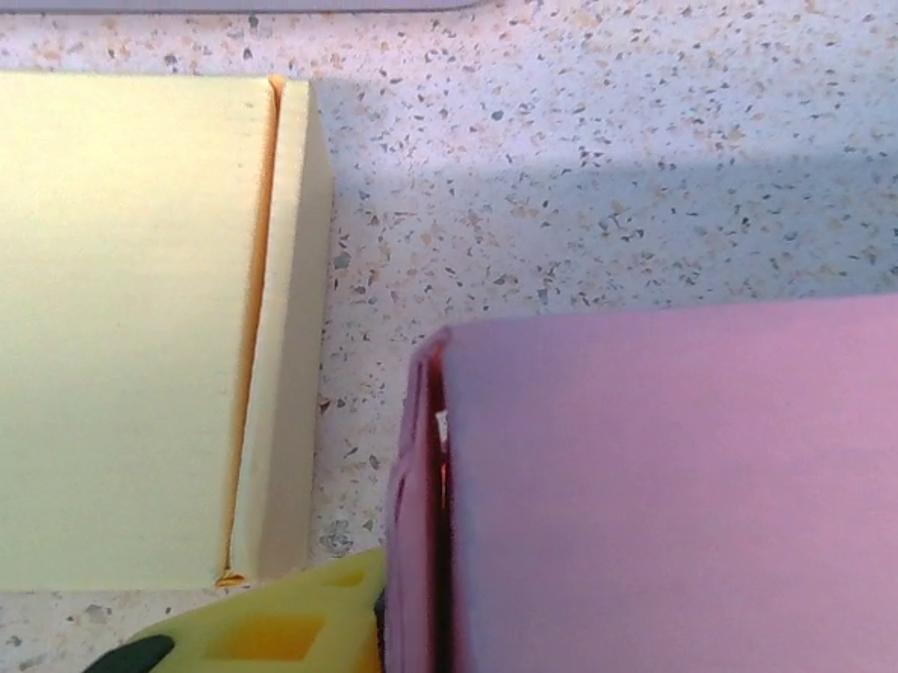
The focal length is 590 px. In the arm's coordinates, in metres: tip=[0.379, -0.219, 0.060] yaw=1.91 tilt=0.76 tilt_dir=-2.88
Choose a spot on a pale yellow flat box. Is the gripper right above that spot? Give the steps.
Pale yellow flat box: pixel (130, 334)
Where the gripper would land: (488, 579)
Error right in the picture ≈ -0.066 m
Error up in the picture ≈ 0.041 m
Picture right, in the arm's axes = (cos(yaw), sin(yaw)) = (cos(1.91), sin(1.91)) = (-0.333, 0.943)
Picture up, in the arm's axes = (-sin(yaw), cos(yaw)) = (-0.943, -0.333)
Move = error right × picture right + error up × picture up = -0.066 × (-0.333, 0.943) + 0.041 × (-0.943, -0.333) = (-0.017, -0.076) m
Goal = tip + move = (0.379, -0.219) + (-0.017, -0.076) = (0.362, -0.295) m
Distance to move = √((-0.017)² + (-0.076)²) = 0.078 m
Lined up (within 0.02 m)? 0.078 ≥ 0.02, so no
